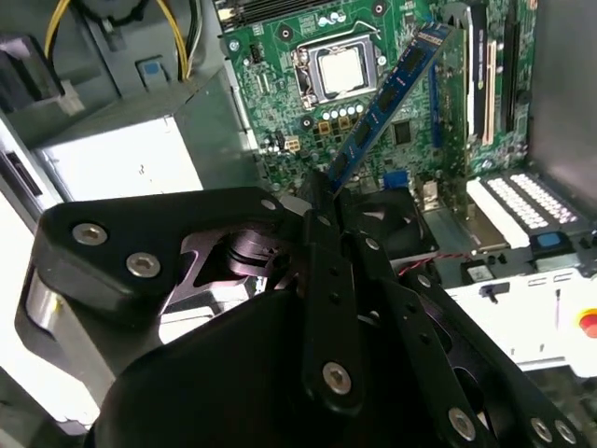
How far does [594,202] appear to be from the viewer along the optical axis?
0.271 meters

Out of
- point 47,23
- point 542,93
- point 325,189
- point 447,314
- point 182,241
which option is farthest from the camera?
point 542,93

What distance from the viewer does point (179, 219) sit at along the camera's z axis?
3.47 inches

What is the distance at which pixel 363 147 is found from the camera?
15.5 centimetres

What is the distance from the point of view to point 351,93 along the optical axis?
1.029 feet

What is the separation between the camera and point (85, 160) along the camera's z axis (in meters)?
0.201

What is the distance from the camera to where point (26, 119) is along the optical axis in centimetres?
20.0

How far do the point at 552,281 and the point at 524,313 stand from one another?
0.967 ft

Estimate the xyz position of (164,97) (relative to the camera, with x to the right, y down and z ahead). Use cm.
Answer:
(-9.0, -8.4, 24.8)

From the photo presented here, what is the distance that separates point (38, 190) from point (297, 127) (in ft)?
0.679

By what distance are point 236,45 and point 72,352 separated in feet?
0.923

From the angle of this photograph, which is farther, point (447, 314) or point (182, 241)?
point (447, 314)

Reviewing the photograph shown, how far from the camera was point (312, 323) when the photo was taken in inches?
2.86

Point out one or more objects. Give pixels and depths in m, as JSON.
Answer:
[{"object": "green motherboard", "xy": [281, 56], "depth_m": 0.303}, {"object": "processor socket", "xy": [340, 70], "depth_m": 0.303}, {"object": "blue ram", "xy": [392, 93], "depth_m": 0.152}]

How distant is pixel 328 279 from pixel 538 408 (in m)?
0.054

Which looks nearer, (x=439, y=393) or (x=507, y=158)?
(x=439, y=393)

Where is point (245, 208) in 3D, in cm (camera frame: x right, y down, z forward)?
(-1.5, -0.4, 10.5)

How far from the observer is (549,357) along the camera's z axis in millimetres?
512
